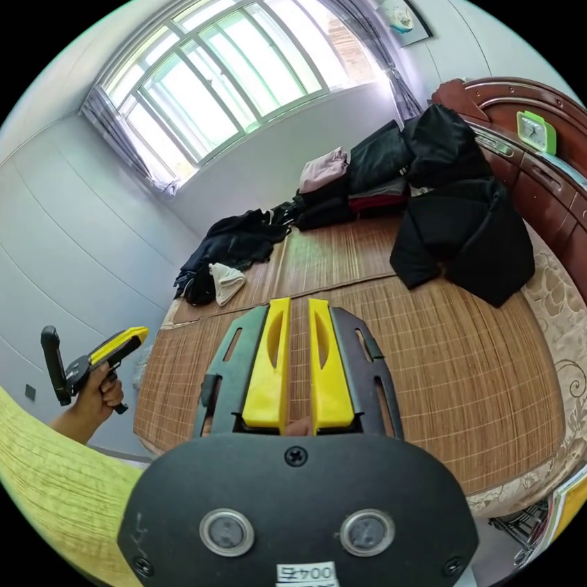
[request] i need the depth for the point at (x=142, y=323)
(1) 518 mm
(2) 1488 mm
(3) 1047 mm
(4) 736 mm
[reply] 2
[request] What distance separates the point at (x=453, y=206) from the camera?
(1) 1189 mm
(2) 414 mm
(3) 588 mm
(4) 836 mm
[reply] 2
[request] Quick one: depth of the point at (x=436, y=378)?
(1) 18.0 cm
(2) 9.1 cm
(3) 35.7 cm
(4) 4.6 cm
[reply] 3
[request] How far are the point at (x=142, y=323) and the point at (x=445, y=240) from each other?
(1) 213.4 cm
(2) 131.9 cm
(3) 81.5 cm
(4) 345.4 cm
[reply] 1
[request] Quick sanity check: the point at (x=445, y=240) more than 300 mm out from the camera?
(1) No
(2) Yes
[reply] 2
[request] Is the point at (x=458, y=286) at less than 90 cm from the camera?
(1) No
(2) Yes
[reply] 2
